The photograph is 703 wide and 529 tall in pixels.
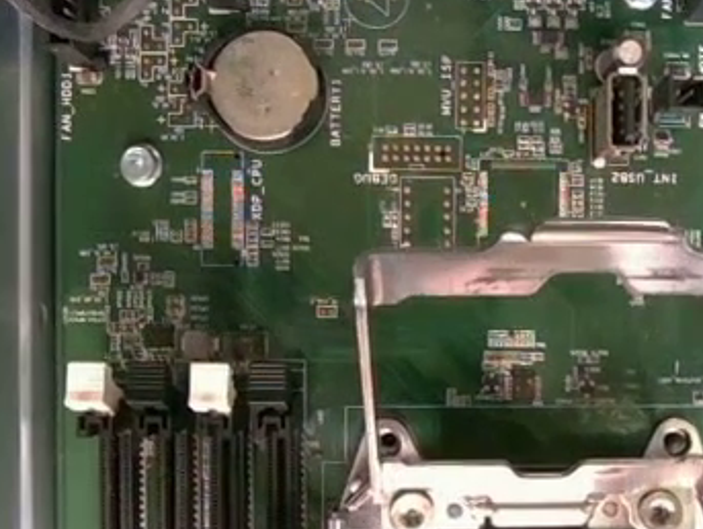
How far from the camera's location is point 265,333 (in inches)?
6.18

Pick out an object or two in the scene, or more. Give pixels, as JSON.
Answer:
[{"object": "cpu cover", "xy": [587, 257]}]

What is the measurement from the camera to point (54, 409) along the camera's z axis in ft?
0.520

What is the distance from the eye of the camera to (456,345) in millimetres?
154

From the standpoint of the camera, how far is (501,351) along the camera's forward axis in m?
0.153

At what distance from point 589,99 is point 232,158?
6.9 centimetres

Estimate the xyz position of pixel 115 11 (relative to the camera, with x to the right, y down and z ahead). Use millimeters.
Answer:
(-39, -43, 147)

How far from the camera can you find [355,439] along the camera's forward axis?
15.5cm

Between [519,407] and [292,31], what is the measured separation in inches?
3.29

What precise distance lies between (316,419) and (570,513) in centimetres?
5.1

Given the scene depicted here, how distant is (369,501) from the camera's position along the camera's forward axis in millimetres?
150

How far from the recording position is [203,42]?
0.528ft

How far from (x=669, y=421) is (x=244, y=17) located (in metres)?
0.112

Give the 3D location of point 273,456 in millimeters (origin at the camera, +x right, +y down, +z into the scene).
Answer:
(-14, 36, 152)

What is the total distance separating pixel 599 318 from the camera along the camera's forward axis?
151 mm
